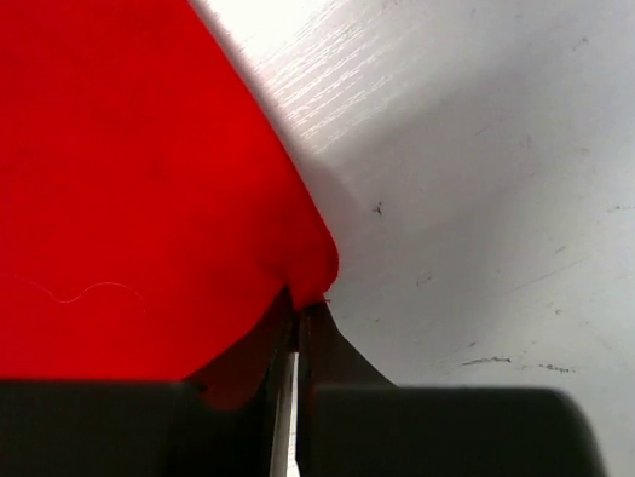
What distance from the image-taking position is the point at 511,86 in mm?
112

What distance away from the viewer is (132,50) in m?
0.11

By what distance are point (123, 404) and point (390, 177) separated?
4.07 inches

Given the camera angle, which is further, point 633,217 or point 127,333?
point 127,333

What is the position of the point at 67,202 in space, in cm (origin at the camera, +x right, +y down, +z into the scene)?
(-7.1, -1.0, 13.5)

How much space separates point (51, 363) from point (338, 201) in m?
0.12

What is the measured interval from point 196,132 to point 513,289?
3.98 inches

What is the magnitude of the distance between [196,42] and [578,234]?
0.11 m

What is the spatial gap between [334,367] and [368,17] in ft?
0.25

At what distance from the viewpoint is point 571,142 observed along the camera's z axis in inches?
4.63

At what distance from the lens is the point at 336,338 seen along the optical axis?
0.332 ft

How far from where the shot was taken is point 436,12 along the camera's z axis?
10.6 centimetres

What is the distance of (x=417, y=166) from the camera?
0.12 m

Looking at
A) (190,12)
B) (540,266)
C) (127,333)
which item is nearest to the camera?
(190,12)

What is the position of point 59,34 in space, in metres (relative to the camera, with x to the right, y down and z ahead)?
(-0.062, -0.049, 0.114)

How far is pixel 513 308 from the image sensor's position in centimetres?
14.4

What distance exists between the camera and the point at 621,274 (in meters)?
0.14

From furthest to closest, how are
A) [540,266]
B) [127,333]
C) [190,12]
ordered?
[127,333]
[540,266]
[190,12]

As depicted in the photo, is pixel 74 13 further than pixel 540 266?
No

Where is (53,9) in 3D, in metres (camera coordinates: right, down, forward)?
(-0.061, -0.053, 0.111)

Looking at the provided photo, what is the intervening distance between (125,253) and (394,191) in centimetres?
8.1

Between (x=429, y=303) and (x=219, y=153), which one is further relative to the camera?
(x=429, y=303)

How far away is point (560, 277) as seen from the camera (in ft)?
0.45
